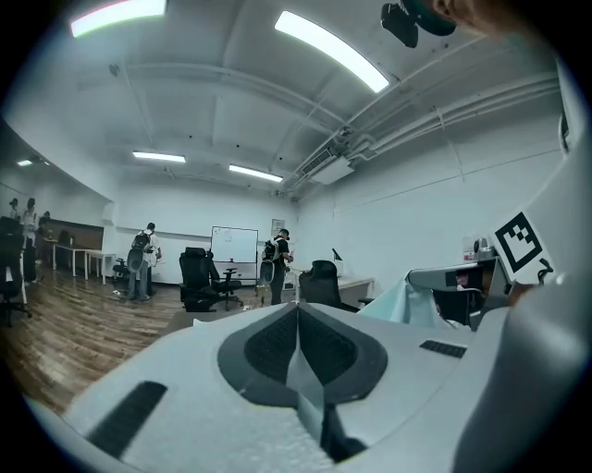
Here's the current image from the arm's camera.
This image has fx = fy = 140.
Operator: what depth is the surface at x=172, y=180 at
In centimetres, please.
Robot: about 300.9 centimetres
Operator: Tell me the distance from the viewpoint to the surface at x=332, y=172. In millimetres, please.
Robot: about 2731 millimetres
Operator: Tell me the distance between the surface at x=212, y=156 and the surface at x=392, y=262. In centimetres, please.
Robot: about 412.5 centimetres
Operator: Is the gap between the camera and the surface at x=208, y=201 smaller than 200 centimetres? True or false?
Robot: false
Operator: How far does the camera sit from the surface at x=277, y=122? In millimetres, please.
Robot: about 2108 millimetres
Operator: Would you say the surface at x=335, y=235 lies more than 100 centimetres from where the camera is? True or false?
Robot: true
